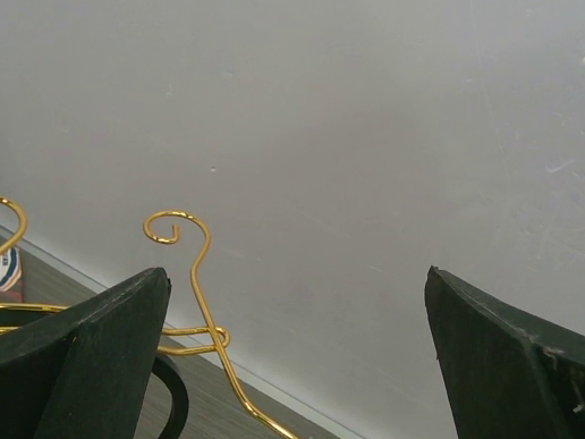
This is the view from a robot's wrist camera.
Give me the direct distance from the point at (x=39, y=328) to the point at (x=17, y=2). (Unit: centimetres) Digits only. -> 52.1
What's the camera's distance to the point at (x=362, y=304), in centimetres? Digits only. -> 46.7
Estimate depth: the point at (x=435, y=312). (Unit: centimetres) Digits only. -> 13.6
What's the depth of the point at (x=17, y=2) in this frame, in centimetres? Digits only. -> 47.9
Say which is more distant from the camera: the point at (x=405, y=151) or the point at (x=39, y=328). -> point at (x=405, y=151)
